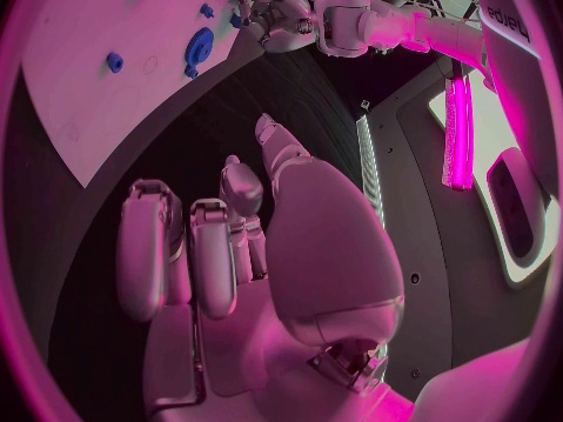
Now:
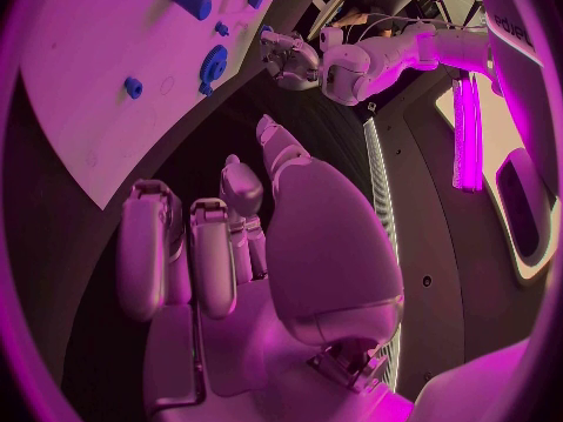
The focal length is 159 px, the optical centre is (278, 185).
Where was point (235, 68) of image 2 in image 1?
[223, 54]
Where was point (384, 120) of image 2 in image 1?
[377, 119]
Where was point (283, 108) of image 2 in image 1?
[275, 100]
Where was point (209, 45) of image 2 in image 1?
[195, 27]
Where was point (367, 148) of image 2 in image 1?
[359, 145]
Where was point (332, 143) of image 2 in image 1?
[323, 138]
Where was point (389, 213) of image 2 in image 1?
[379, 210]
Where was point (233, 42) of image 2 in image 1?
[219, 25]
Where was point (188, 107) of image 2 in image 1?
[173, 89]
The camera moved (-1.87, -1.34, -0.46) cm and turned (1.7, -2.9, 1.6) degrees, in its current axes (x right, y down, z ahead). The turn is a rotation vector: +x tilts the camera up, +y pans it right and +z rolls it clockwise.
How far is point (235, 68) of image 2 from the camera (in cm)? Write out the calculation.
Match in image 1: (223, 54)
Lens distortion: too large to triangulate
Depth ~ 35.5 cm
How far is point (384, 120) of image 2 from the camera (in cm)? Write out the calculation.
Match in image 1: (377, 119)
Lens distortion: too large to triangulate
Depth ~ 227.0 cm
